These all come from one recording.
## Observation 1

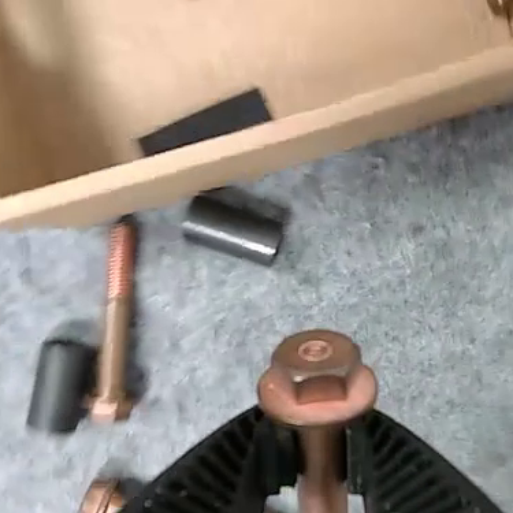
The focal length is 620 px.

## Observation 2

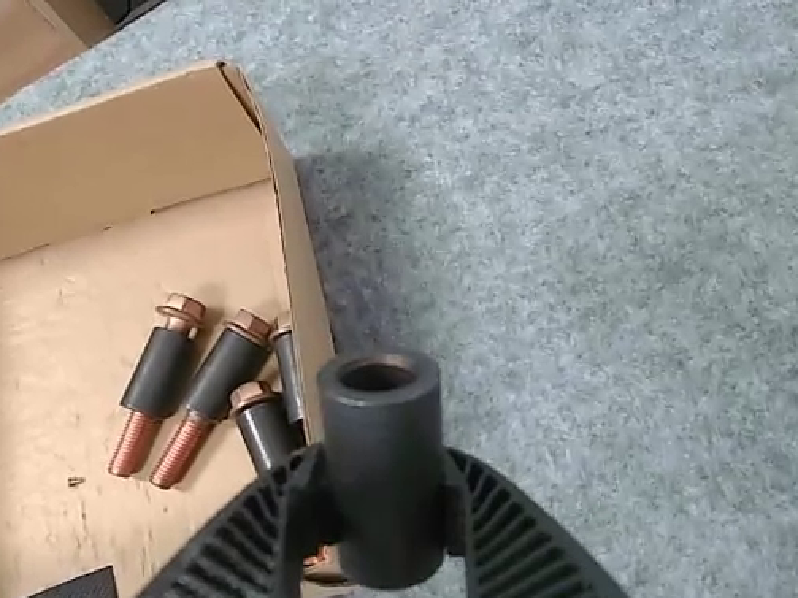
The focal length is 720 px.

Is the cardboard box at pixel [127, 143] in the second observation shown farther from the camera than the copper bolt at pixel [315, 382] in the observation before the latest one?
Yep.
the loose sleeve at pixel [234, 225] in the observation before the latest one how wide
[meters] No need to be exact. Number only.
0.04
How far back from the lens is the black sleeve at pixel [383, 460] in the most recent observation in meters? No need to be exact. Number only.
0.12
